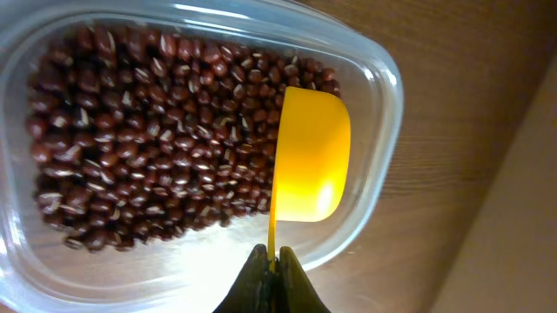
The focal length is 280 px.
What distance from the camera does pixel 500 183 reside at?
1.375ft

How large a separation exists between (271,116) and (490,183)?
427mm

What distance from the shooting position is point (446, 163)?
330mm

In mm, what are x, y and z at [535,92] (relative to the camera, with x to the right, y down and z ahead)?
(349, -85, 376)

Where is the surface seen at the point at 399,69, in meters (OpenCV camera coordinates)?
(0.103, -0.072, 0.234)

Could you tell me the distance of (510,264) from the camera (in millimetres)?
412

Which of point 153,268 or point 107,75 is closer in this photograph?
point 107,75

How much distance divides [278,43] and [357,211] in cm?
19.1

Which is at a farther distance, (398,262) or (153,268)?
(398,262)

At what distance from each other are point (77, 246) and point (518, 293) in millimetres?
545

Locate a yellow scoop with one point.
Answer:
[311, 156]

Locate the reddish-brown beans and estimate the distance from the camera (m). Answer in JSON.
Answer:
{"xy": [149, 138], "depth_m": 0.113}

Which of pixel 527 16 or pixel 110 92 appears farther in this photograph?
pixel 527 16

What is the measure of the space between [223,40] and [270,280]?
94 mm

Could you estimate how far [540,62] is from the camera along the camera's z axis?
0.35 metres

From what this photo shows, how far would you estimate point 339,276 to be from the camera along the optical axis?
1.016ft

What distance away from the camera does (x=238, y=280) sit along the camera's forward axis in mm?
68

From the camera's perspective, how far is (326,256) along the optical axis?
28.1 centimetres

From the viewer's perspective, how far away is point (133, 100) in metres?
0.10
